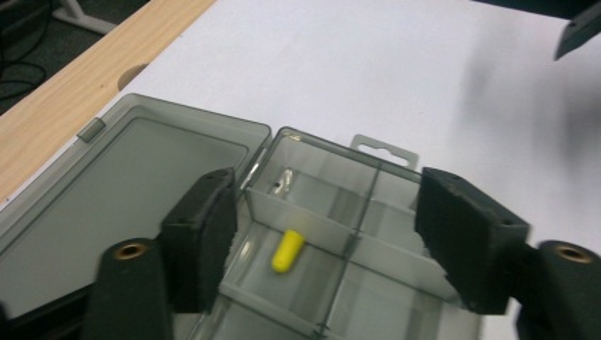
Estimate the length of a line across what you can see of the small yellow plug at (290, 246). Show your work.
Real size ≈ 2.5 cm
Opposite edges: (278, 271), (297, 233)
Size in the image = √((297 − 278)² + (271 − 233)²) = 42 px
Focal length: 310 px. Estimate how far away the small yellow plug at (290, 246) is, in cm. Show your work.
Depth = focal length × real size / size in the image = 310 × 2.5 / 42 = 18.5 cm
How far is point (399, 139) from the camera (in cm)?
24.6
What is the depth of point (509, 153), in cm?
24.1
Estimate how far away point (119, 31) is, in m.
0.356
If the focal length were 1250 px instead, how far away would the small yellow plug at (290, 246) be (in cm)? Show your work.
Depth = focal length × real size / size in the image = 1250 × 2.5 / 42 = 74.4 cm
